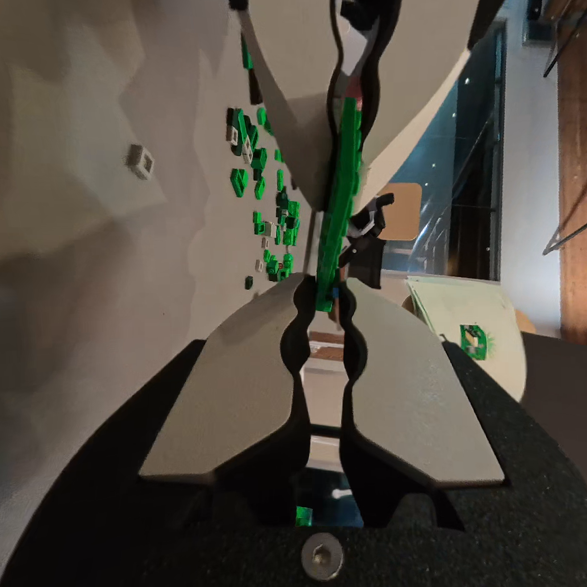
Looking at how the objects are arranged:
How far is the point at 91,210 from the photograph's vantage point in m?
0.108

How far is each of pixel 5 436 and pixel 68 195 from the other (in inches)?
2.36

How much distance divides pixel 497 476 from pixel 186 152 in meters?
0.155

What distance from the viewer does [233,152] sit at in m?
0.207

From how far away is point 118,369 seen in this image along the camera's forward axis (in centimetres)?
12.7

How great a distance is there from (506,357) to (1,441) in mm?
547

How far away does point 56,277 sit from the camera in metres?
0.098

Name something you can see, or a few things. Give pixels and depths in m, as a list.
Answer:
- plate (342,194): 0.097 m

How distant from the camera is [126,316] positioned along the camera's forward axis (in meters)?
0.128

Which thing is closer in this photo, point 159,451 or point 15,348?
point 159,451

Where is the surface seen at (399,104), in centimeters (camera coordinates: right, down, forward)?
(3.1, -5.3, 10.1)

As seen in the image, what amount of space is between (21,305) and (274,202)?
0.243 meters

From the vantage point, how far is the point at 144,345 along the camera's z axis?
0.461 ft

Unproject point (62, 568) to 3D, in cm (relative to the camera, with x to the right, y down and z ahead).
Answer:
(-3.2, 3.9, 5.3)

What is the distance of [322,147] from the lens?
106 millimetres

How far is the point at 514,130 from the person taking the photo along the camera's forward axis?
430.1 cm

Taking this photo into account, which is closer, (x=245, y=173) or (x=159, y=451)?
(x=159, y=451)
